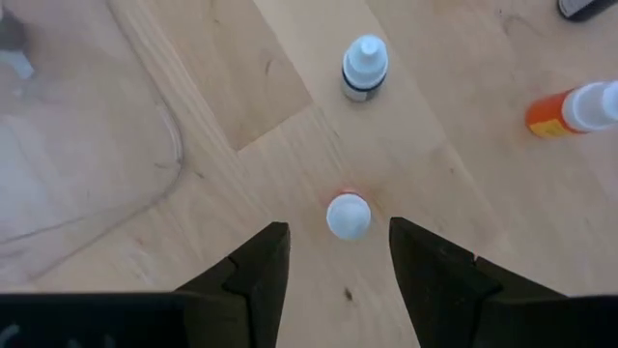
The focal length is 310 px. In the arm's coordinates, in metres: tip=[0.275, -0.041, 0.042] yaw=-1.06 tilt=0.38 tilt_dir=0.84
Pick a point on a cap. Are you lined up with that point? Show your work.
Cap: at (349, 213)
Spot straight below the gripper: (340, 228)
Gap right in the picture ≈ 0.003 m
Gap up in the picture ≈ 0.005 m
Picture right, in the arm's axes = (cos(yaw), sin(yaw)) = (cos(-1.06), sin(-1.06)) = (0.489, -0.872)
Picture up, in the arm's axes = (-sin(yaw), cos(yaw)) = (0.872, 0.489)
Move = gap right * picture right + gap up * picture up = 0.003 * (0.489, -0.872) + 0.005 * (0.872, 0.489) = (0.006, 0.000) m
Target = tip + move = (0.275, -0.041) + (0.006, 0.000) = (0.281, -0.041) m
Length of the move = sqrt(0.006^2 + 0.000^2) = 0.006 m
Lined up (within 0.02 m)? 0.006 < 0.02, so yes
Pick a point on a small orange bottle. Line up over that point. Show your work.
Small orange bottle: at (577, 111)
Spot straight below the gripper: (340, 228)
Gap right in the picture ≈ 0.088 m
Gap up in the picture ≈ 0.042 m
Picture right, in the arm's axes = (cos(yaw), sin(yaw)) = (cos(-1.06), sin(-1.06)) = (0.489, -0.872)
Picture up, in the arm's axes = (-sin(yaw), cos(yaw)) = (0.872, 0.489)
Move = gap right * picture right + gap up * picture up = 0.088 * (0.489, -0.872) + 0.042 * (0.872, 0.489) = (0.080, -0.056) m
Target = tip + move = (0.275, -0.041) + (0.080, -0.056) = (0.355, -0.097) m
Length of the move = sqrt(0.080^2 + (-0.056)^2) = 0.098 m
Lined up already (within 0.02 m)? 0.098 >= 0.02, so no
